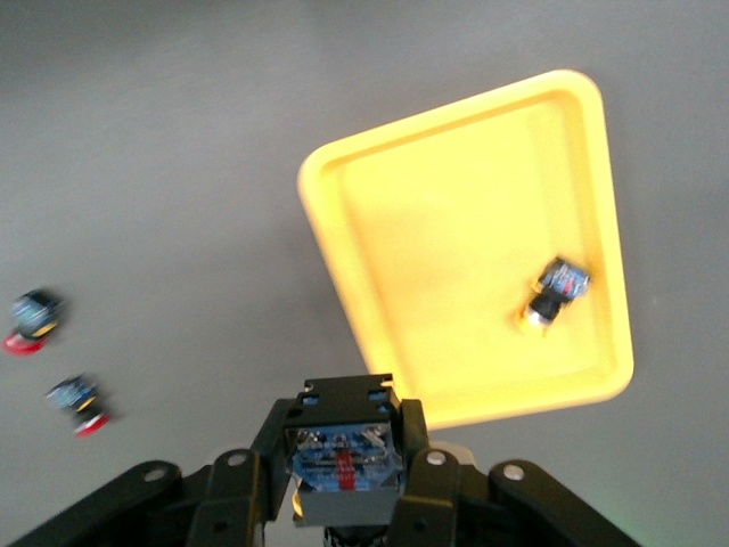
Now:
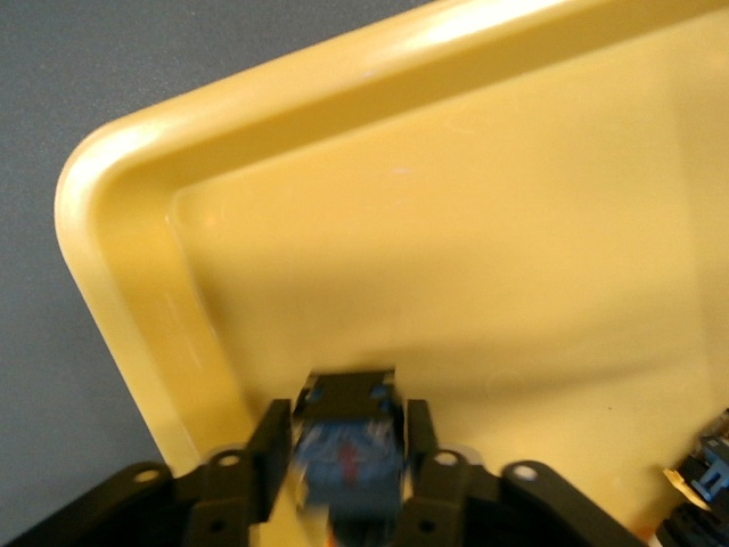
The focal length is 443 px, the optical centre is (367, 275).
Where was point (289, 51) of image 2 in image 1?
[381, 112]
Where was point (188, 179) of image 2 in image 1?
[342, 162]
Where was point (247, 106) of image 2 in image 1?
[372, 140]
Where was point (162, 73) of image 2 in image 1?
[330, 119]
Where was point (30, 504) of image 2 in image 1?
[255, 304]
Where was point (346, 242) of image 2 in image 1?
[402, 186]
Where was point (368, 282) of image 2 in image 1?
[410, 202]
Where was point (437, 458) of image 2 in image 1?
on the gripper
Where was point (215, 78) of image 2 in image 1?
[352, 121]
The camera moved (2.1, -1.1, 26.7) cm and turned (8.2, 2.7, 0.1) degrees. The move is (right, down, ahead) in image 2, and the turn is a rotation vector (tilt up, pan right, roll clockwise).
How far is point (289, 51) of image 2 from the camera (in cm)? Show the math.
Same point in image 1: (381, 112)
Lens distortion: small
Without the rotation = (381, 112) rotated by (-8.2, -2.7, -0.1) degrees = (360, 181)
Shift in y = 181 - 51 = 130 px
Pixels from centre = 181 - 275 = -94 px
Depth = (focal length · move down - pixels from centre · move ahead) / shift = (443 · (-1.1) - (-94) · 26.7) / 130 = (-487.3 - (-2509.8)) / 130 = 2022.5 / 130 = 15.6 cm
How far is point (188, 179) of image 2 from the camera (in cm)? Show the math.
Same point in image 1: (342, 162)
Lens distortion: small
Without the rotation = (342, 162) rotated by (-8.2, -2.7, -0.1) degrees = (322, 227)
Shift in x = 322 - 188 = 134 px
Pixels from centre = 322 - 367 = -45 px
Depth = (focal length · move right - pixels from centre · move ahead) / shift = (443 · 2.1 - (-45) · 26.7) / 134 = (930.3 - (-1201.5)) / 134 = 2131.8 / 134 = 15.9 cm
